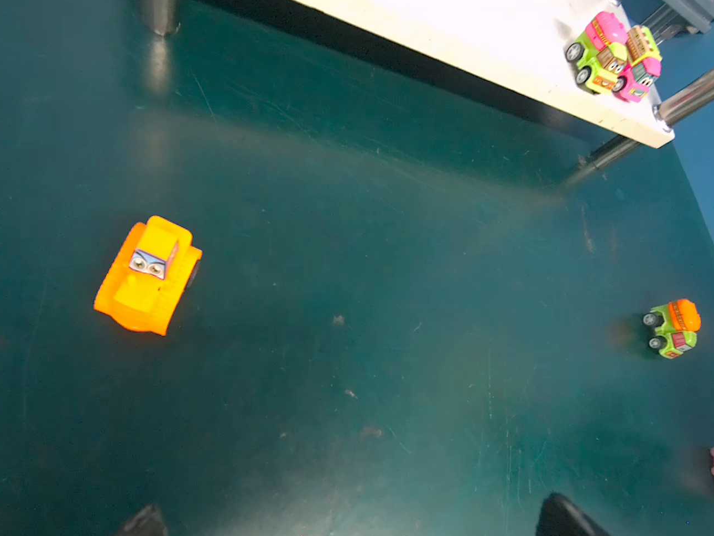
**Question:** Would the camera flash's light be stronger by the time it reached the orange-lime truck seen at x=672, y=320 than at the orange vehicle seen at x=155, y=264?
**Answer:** no

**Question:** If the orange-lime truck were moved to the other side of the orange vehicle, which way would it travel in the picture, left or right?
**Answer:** left

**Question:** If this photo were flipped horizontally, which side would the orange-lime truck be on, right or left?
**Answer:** left

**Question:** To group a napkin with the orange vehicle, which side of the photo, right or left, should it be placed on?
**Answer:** left

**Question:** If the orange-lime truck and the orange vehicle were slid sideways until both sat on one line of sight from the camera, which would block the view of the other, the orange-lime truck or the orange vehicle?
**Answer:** the orange vehicle

